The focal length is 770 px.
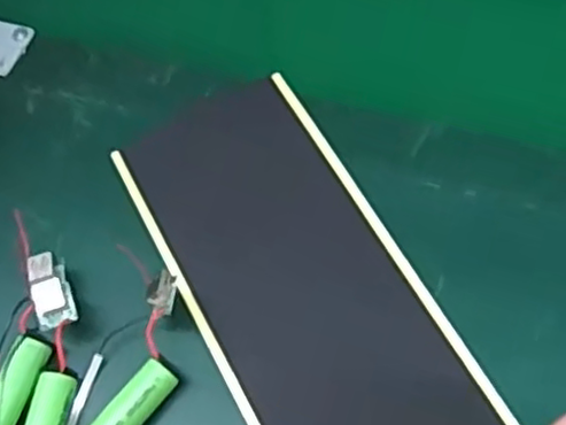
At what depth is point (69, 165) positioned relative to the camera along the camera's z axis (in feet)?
1.468

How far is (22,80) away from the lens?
1.582 ft

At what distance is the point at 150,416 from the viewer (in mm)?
379

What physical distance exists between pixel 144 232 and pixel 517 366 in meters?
0.207

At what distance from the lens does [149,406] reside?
367 millimetres

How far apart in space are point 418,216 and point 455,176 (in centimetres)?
3.4

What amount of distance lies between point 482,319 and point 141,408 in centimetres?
17.3

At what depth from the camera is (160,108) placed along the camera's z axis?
45.7cm

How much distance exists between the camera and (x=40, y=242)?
0.428m

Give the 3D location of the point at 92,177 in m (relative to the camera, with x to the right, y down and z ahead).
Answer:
(-0.108, -0.019, 0.443)

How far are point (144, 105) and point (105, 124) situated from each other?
2.6 centimetres

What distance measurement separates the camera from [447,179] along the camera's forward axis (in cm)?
42.4

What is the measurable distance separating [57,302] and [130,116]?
13.1 centimetres

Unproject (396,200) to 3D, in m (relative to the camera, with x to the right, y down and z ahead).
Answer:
(0.062, -0.006, 0.419)

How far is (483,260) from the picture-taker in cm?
40.0

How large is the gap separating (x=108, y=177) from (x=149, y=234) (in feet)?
0.150

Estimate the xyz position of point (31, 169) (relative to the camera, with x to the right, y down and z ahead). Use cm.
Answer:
(-14.4, -2.4, 44.8)

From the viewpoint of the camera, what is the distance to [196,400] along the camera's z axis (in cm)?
38.0
